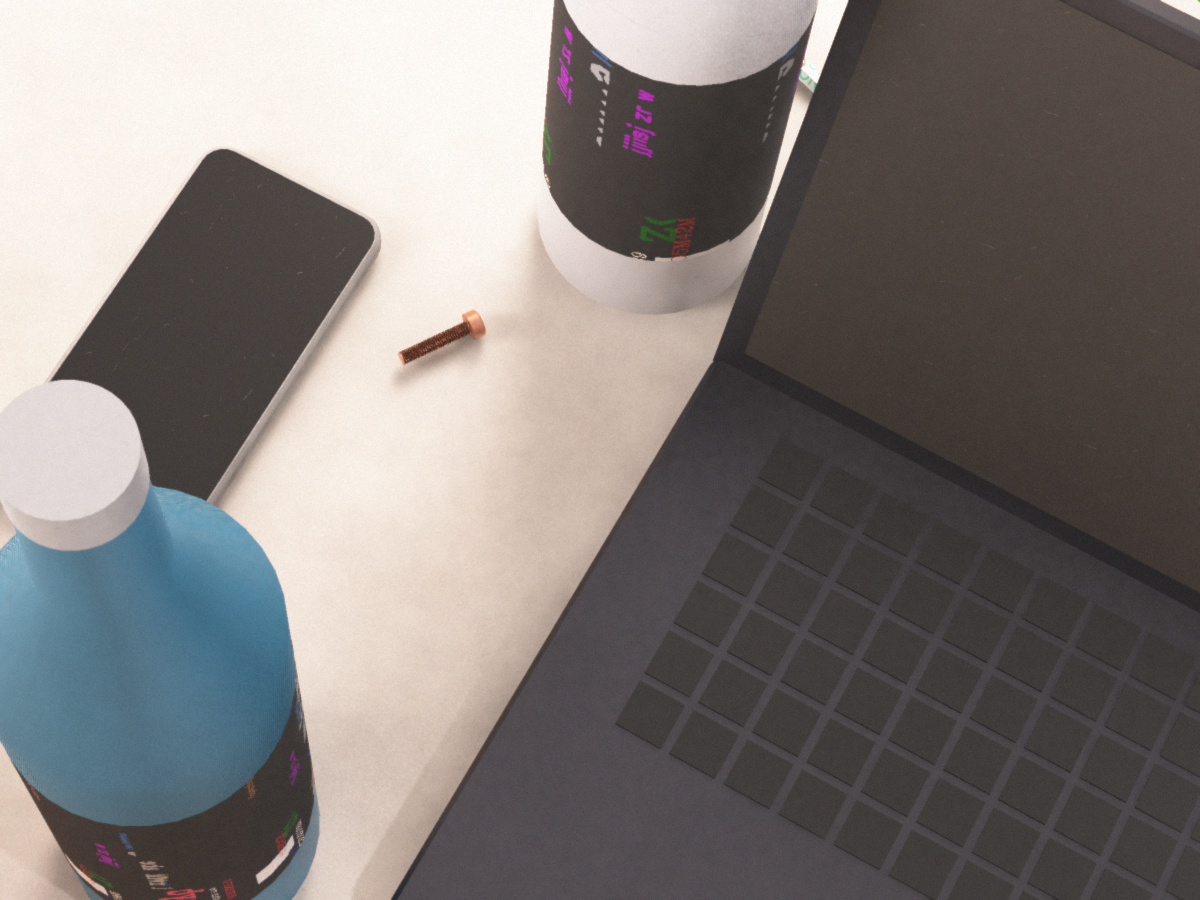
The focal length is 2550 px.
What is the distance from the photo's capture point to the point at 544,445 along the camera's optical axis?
835mm

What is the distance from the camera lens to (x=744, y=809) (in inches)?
30.72

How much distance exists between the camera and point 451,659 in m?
0.81

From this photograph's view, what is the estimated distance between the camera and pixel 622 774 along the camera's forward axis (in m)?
0.78

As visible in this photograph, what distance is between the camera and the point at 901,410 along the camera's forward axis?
0.81 m

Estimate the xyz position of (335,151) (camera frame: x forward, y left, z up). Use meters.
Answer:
(0.872, 0.090, 0.102)

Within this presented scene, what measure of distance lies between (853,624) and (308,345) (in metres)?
0.20

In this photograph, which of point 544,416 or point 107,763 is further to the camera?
point 544,416

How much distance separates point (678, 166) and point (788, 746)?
181 millimetres

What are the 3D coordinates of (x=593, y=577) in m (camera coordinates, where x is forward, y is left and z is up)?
(0.806, 0.002, -0.040)

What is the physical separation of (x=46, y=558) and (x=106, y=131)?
37.5 cm

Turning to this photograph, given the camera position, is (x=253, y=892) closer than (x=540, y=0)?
Yes

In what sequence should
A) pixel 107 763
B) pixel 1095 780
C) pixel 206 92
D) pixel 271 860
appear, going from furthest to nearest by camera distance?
pixel 206 92
pixel 1095 780
pixel 271 860
pixel 107 763

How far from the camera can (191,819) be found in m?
0.63

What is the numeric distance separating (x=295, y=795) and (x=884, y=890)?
19.0cm

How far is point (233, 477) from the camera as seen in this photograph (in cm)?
82.1

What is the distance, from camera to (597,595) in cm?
80.4
